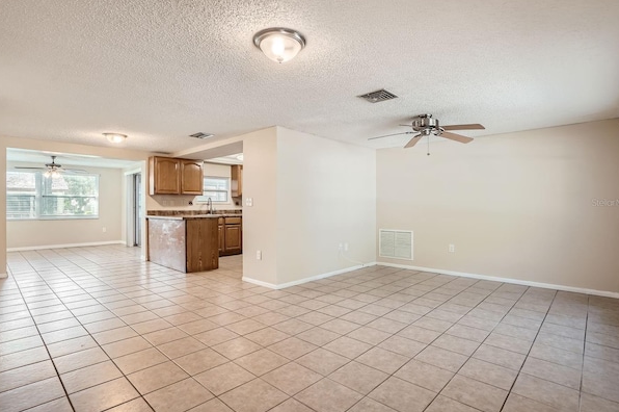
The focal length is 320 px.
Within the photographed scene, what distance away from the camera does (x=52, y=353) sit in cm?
250

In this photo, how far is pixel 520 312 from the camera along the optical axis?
360cm

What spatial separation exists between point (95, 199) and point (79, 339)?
7829 millimetres

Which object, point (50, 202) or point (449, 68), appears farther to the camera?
point (50, 202)

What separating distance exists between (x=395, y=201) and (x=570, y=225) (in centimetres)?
261

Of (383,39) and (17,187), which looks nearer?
(383,39)

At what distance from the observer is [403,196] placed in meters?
6.09

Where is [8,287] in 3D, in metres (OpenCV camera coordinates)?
(-4.27, 1.16, 4.43)

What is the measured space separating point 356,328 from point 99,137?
16.5ft

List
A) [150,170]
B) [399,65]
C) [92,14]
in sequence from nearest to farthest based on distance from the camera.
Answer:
[92,14], [399,65], [150,170]

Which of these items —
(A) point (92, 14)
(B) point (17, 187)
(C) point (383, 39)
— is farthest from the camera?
(B) point (17, 187)

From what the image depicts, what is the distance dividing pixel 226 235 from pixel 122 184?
451 cm

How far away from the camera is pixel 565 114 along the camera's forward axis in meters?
4.01

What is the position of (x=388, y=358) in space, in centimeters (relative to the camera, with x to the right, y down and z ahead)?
(61, 118, 251)

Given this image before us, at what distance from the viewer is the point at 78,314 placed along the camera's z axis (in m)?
3.39

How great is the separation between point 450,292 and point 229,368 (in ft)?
10.6

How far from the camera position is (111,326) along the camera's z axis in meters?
3.07

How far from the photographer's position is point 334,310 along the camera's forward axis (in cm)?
361

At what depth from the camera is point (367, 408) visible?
1.89 meters

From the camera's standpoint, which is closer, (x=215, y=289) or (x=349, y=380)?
(x=349, y=380)

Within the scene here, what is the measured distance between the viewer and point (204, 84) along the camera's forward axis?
9.71 ft

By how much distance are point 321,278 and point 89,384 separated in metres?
3.47

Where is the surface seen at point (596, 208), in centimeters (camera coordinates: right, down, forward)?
(378, 3, 432)
